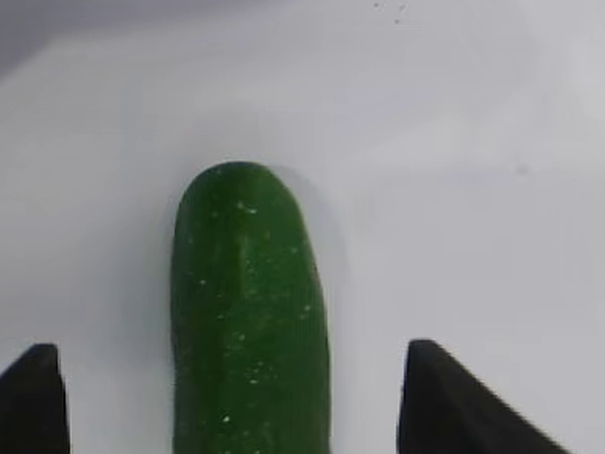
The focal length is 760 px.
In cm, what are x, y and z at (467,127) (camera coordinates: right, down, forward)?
(6.6, -4.0, 31.5)

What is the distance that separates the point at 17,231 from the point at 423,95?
165mm

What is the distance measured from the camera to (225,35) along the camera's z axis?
0.287m

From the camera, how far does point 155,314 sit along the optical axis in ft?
0.839

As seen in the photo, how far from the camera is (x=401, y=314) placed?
0.286 m

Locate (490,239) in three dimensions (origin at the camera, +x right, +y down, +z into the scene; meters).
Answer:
(0.073, 0.005, 0.307)

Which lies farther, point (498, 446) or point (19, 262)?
point (19, 262)

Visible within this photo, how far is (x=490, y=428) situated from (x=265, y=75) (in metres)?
0.214

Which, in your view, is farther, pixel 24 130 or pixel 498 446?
pixel 24 130

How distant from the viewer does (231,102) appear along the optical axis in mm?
281

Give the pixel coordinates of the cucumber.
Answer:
[248, 403]

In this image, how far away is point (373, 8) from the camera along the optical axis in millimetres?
312

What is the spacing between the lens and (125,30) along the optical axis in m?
0.280

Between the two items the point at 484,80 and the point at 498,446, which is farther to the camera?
the point at 484,80

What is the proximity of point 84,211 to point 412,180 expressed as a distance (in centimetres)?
12.6

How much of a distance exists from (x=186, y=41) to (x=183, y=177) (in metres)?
0.053

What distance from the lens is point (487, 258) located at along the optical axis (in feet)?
0.998

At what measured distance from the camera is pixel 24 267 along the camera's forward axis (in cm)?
24.5
